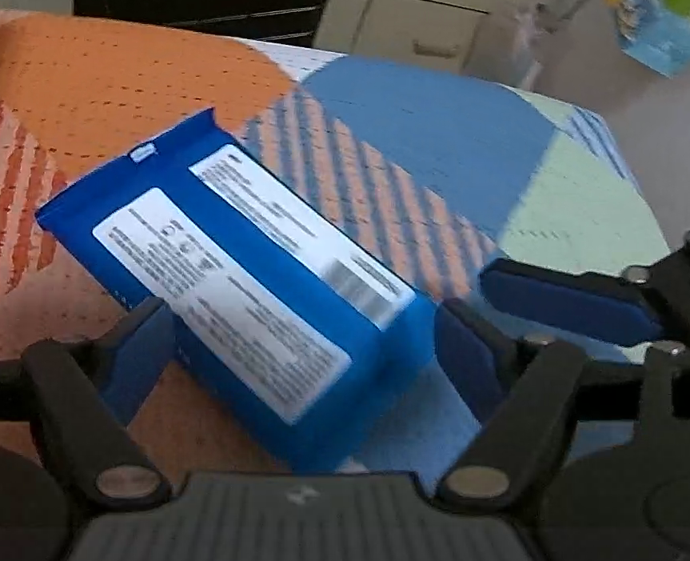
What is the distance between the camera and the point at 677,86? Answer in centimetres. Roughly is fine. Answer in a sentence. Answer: From the lens, the point at 677,86 is about 75 cm away.
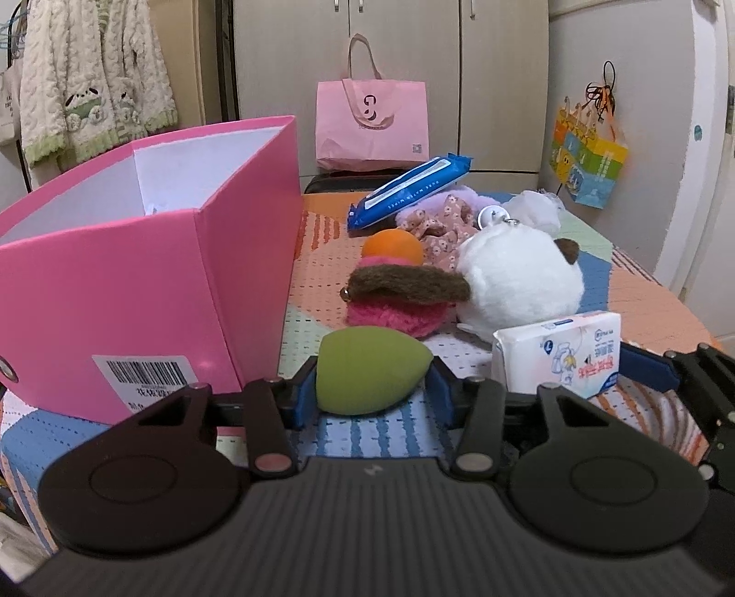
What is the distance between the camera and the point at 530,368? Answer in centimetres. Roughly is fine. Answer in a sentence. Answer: From the lens, the point at 530,368 is about 14 cm away.
